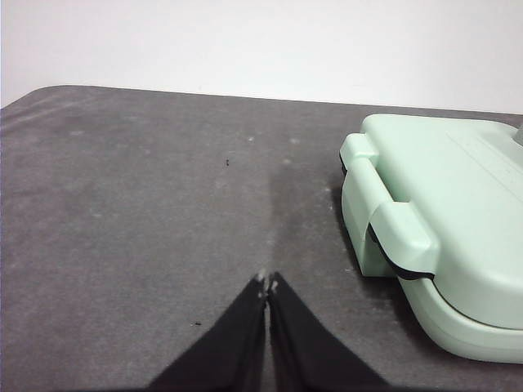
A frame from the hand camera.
Q1. Report the distance the grill plate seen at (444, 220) lies ahead of the fingertips along the gripper's heading. Tell me briefly.
A1. Roughly 10.4 cm.

Q2. How far do I need to slide sideways to line up with the grill plate? Tell me briefly.
A2. About 10.8 cm to the right, I think.

